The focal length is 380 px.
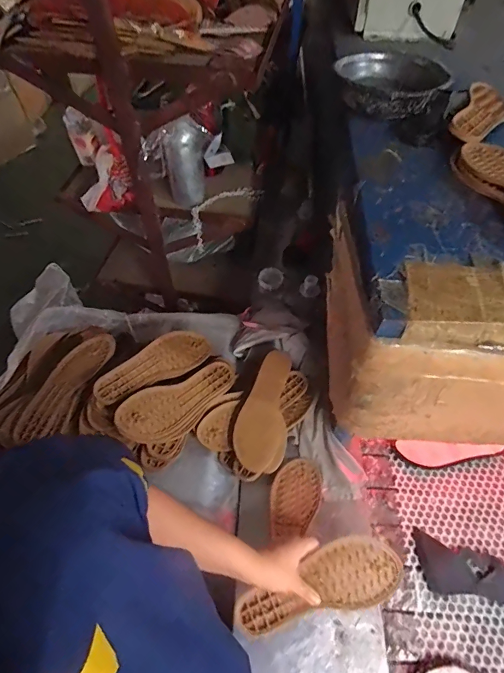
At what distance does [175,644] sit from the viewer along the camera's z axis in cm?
22.1

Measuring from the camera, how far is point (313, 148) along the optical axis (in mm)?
1290

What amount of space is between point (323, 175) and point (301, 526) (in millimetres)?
961

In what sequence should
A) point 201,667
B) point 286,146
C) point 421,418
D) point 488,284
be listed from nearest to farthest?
1. point 201,667
2. point 488,284
3. point 421,418
4. point 286,146

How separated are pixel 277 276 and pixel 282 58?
0.692 metres

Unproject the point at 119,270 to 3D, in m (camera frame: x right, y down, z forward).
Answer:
(-0.443, -0.222, 1.279)

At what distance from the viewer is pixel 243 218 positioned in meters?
0.924

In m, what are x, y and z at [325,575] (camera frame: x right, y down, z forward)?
(0.105, 0.340, 0.544)

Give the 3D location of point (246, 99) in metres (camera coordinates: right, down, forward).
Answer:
(-0.017, -0.712, 1.150)

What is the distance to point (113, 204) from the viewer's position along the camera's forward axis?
3.031 ft

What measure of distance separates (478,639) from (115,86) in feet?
3.693

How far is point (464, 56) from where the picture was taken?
92.1 cm

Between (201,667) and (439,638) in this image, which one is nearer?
(201,667)

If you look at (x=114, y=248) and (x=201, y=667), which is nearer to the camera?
(x=201, y=667)

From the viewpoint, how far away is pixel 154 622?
213 millimetres

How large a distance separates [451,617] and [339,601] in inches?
9.54

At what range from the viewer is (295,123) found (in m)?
1.296

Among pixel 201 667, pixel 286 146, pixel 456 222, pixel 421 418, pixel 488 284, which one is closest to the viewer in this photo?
pixel 201 667

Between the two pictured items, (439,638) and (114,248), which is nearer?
(439,638)

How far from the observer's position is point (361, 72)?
783 millimetres

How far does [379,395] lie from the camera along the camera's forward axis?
56.9 cm

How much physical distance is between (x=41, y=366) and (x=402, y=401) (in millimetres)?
728

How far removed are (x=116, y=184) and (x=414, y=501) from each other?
929 mm
